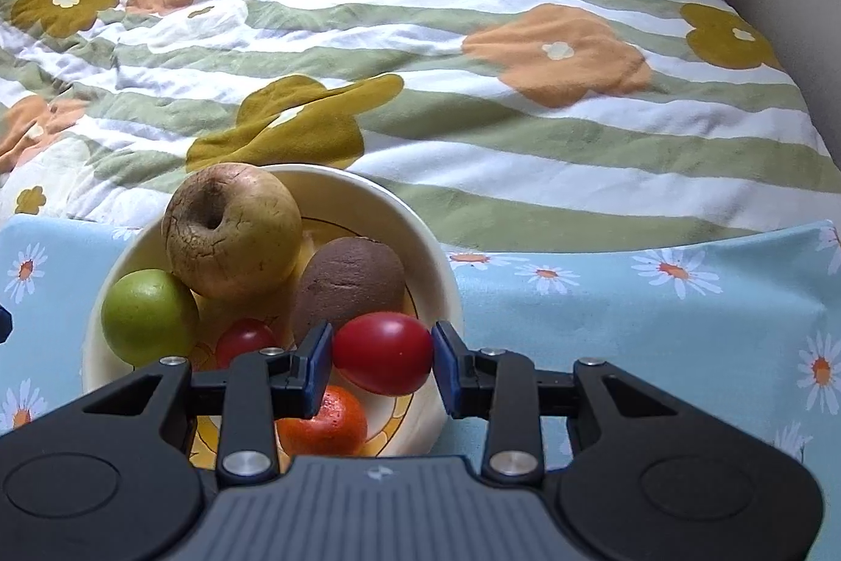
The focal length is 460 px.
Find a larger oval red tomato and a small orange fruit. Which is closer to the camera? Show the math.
Larger oval red tomato: at (384, 351), depth ≈ 12.9 cm
Small orange fruit: at (337, 430), depth ≈ 17.0 cm
Compare the depths: 12.9 < 17.0
Answer: larger oval red tomato
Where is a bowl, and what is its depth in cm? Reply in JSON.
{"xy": [337, 203], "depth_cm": 24.9}
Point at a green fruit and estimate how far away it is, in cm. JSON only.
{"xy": [151, 318], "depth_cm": 19.5}
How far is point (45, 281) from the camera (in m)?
0.28
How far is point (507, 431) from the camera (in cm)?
6.6
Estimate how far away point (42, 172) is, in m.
0.62
